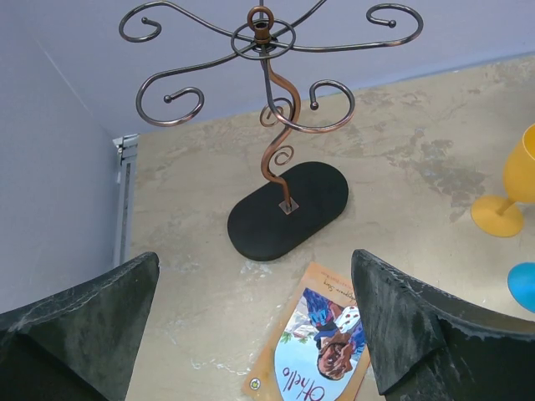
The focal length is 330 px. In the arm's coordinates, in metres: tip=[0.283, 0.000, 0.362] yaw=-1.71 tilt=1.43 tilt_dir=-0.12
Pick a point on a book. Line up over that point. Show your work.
Book: at (314, 357)
Going straight down, the gripper lands at: (294, 365)
Gap right in the image ≈ 0.027 m
Gap up in the image ≈ 0.009 m
Image right, in the arm's axes = (cos(yaw), sin(yaw)) = (cos(-1.71), sin(-1.71)) = (-0.139, -0.990)
Image up, in the arm's axes = (-sin(yaw), cos(yaw)) = (0.990, -0.139)
Move = gap right × image right + gap up × image up = 0.027 × (-0.139, -0.990) + 0.009 × (0.990, -0.139) = (0.005, -0.028) m
Target = tip + move = (0.283, 0.000) + (0.005, -0.028) = (0.288, -0.028) m
Distance to move = √(0.005² + (-0.028)²) = 0.028 m
Already lined up (within 0.02 m)? 0.028 ≥ 0.02, so no
